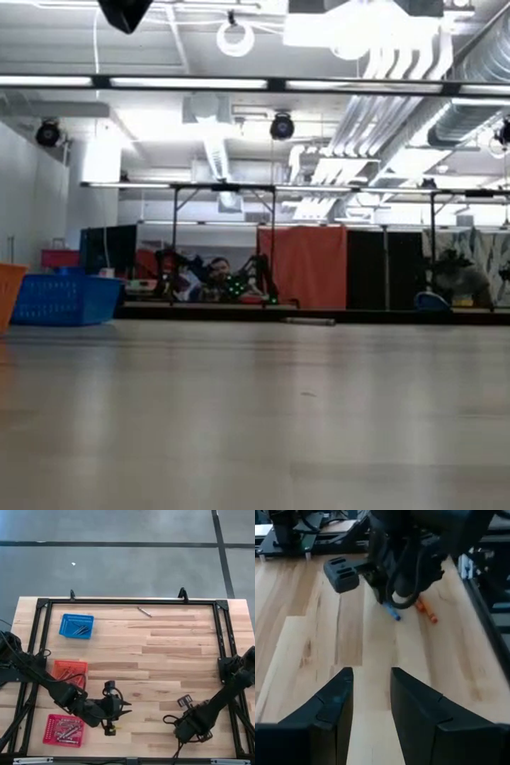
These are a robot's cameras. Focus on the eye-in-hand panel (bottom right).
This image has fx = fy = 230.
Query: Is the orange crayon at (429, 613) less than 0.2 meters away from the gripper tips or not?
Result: No.
